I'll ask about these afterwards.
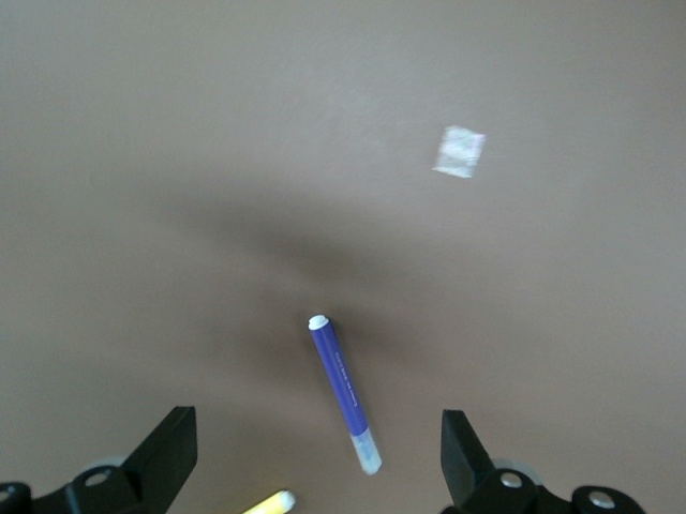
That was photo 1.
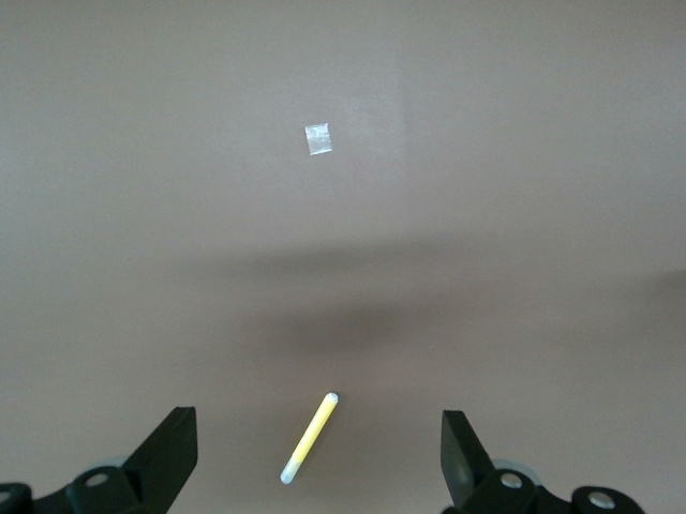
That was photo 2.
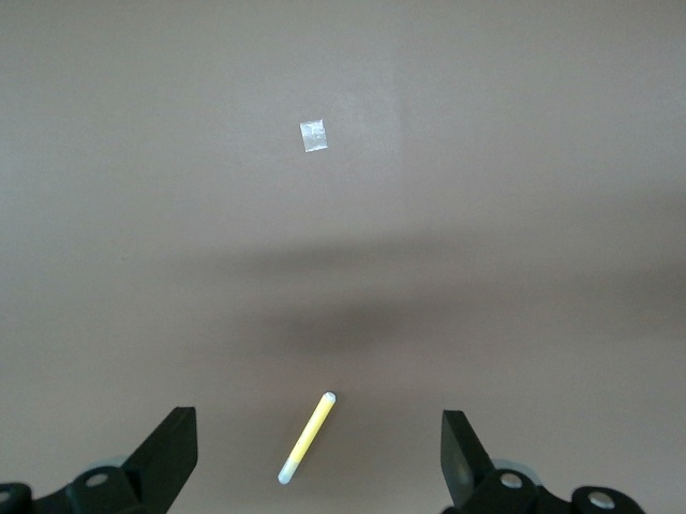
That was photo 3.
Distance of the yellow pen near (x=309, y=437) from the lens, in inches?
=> 20.1
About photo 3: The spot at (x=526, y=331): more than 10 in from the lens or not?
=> yep
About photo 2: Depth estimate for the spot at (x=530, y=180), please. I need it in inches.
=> 17.7
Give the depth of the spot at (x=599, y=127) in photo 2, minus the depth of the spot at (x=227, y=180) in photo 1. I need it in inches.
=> 6.2
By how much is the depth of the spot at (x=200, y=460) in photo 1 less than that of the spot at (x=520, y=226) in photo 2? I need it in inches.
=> 4.9
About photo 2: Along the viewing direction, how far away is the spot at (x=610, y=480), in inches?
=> 21.1
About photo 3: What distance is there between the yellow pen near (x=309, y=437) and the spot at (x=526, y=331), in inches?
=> 11.5
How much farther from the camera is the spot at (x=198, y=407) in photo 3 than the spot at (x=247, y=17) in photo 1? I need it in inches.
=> 9.9
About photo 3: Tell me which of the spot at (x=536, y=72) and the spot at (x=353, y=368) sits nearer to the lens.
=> spot at (x=536, y=72)
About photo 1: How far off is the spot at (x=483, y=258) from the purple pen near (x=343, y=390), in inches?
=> 5.5
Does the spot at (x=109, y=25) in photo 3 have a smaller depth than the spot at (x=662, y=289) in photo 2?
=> yep
